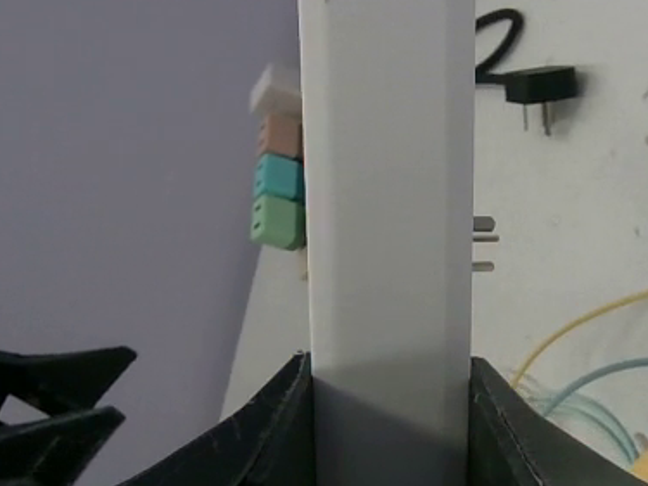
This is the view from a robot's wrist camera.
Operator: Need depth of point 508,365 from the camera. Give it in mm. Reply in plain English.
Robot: About 386 mm.
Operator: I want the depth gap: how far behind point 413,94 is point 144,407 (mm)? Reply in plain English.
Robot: The gap is 744 mm.
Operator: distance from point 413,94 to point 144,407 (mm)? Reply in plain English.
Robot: Somewhere around 814 mm.
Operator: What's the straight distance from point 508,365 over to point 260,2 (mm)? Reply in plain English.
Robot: Somewhere around 611 mm.
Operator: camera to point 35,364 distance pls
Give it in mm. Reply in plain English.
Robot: About 500 mm.
